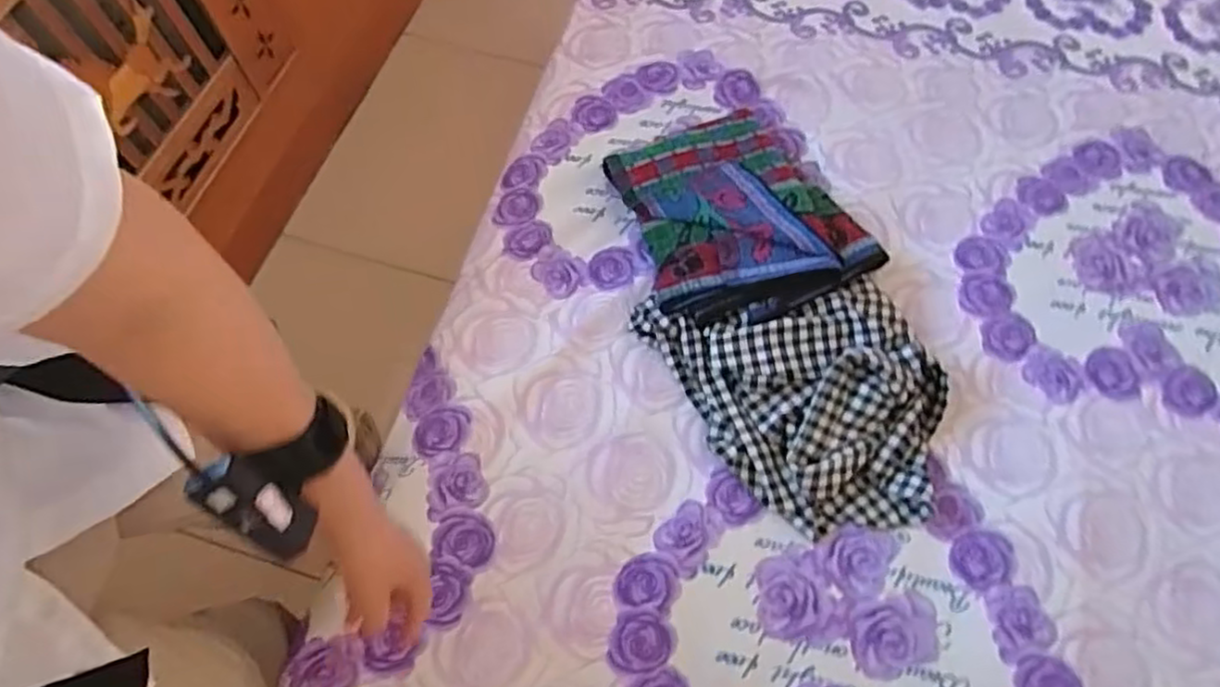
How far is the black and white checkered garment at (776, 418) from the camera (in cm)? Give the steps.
Edges: (674, 375), (947, 375)
Physical size ≈ 32.0 cm
Size in the image = 947 - 674 = 273 px
Focal length ≈ 710 px
Distance from the camera = focal length · physical size / size in the image = 710 · 32.0 / 273 = 83.2 cm
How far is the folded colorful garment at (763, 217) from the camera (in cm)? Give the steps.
Edges: (657, 305), (859, 224)
Physical size ≈ 28.3 cm
Size in the image = √((859 - 657)² + (305 - 224)²) = 218 px
Distance from the camera = focal length · physical size / size in the image = 710 · 28.3 / 218 = 92.2 cm
